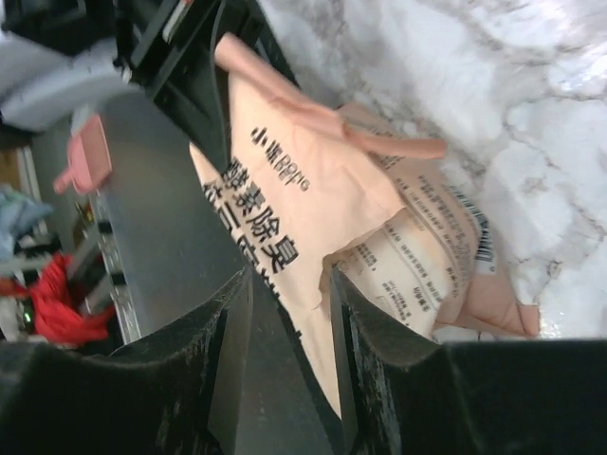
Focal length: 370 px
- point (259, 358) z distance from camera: 48 centimetres
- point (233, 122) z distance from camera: 29 centimetres
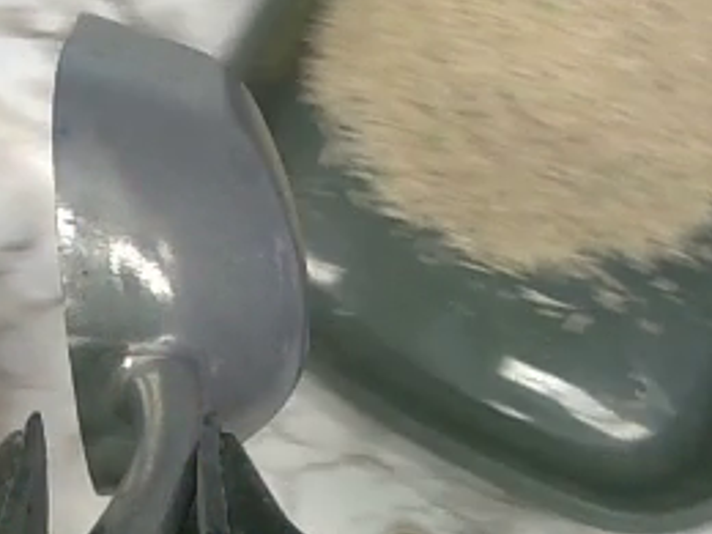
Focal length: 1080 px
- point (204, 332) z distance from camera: 16 centimetres
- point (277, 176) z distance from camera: 18 centimetres
